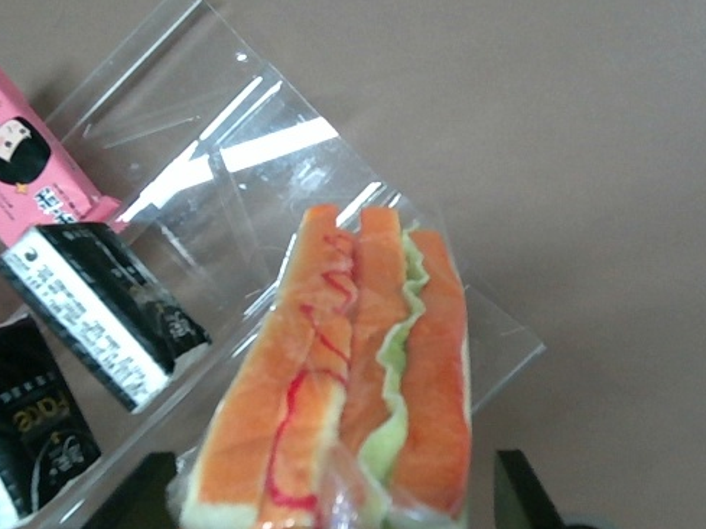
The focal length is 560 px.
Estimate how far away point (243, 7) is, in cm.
32.9
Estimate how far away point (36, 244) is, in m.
0.20
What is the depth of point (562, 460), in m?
0.35
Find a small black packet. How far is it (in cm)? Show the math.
Position in the image: (75, 272)
Endpoints: (32, 227), (173, 376)
Size in the image = √((173 - 32)² + (376 - 227)²) = 205 px
Actual size ≈ 7.3 cm
Depth = focal length · actual size / size in the image = 560 · 7.3 / 205 = 19.9 cm
